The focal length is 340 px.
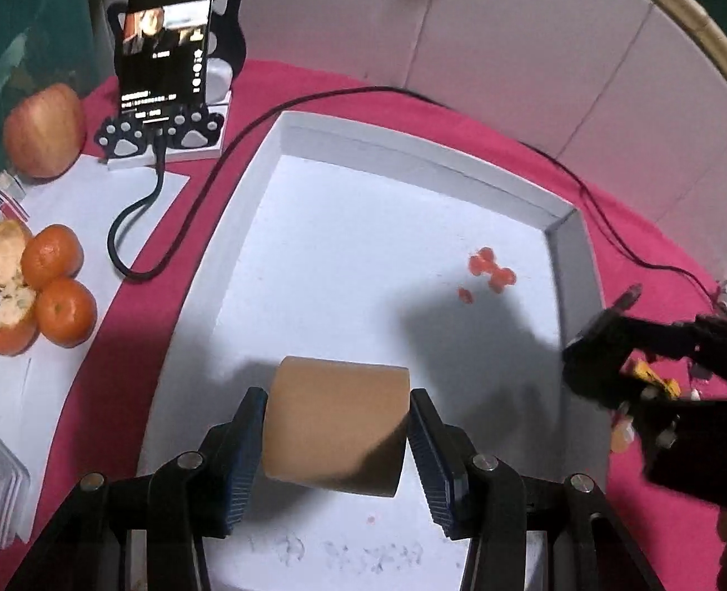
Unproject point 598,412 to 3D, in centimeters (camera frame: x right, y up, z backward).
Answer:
(15.8, -7.4, -17.8)

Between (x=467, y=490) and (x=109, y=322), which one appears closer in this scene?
(x=467, y=490)

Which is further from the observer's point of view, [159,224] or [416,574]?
[159,224]

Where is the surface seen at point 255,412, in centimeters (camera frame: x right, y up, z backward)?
(-3.3, -3.6, -9.9)

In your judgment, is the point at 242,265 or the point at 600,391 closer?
the point at 600,391

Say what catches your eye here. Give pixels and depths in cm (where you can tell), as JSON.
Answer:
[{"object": "brown tape roll", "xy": [337, 427], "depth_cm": 10.4}, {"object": "apple", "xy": [44, 129]}, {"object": "phone", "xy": [168, 46], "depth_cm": 17.5}, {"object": "white tray", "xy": [429, 168], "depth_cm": 24.8}]

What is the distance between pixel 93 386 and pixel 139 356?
37mm

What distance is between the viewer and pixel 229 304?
190mm

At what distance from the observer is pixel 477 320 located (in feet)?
0.722

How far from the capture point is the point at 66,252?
149 millimetres

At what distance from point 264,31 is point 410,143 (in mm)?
223

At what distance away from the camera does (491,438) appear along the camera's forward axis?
18.7 cm

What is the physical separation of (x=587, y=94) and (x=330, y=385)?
1.243 ft

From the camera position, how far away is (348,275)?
8.42 inches

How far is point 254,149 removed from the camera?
24.8cm

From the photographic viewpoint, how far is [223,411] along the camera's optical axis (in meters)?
0.164

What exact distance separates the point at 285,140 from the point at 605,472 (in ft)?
1.044

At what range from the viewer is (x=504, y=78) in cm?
27.9
